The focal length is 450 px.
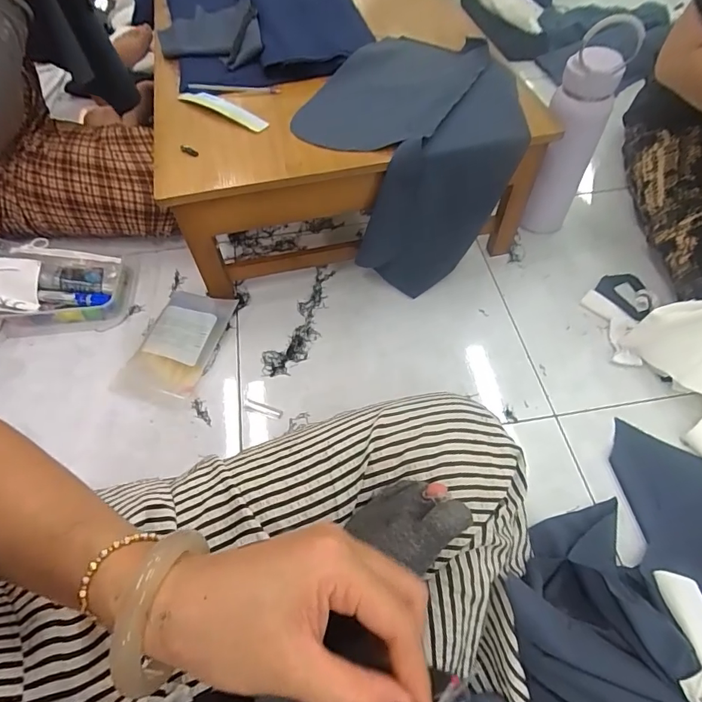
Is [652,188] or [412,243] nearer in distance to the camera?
[412,243]

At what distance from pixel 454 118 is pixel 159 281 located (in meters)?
0.490

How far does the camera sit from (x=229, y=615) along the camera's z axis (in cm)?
18.7

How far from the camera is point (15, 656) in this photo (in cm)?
27.7

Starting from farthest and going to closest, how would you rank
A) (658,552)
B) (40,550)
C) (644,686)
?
(658,552) > (644,686) > (40,550)

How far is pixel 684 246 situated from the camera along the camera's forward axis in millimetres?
596

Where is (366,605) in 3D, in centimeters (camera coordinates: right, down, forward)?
(0.7, 11.0, 19.6)

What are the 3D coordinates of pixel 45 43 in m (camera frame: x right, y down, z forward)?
(-0.436, -0.439, 0.642)

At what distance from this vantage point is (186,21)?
716 millimetres

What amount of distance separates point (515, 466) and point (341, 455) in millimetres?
163

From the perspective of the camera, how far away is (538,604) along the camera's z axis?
41.4 centimetres

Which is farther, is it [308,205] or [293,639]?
[308,205]

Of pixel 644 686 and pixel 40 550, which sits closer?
pixel 40 550

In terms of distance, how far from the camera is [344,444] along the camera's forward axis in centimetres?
40.5

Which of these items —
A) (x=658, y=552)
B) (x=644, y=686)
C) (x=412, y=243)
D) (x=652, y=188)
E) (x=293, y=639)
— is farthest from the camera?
(x=652, y=188)

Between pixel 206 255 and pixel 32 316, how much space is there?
11.52 inches

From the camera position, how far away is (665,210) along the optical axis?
64.8 centimetres

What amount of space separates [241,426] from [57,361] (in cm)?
29.6

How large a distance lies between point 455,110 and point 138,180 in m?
0.448

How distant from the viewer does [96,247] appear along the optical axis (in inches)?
29.06

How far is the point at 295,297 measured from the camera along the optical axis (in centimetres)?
69.0

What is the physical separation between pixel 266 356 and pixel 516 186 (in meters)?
0.417

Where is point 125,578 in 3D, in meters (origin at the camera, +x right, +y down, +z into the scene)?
(-0.102, 0.103, 0.204)
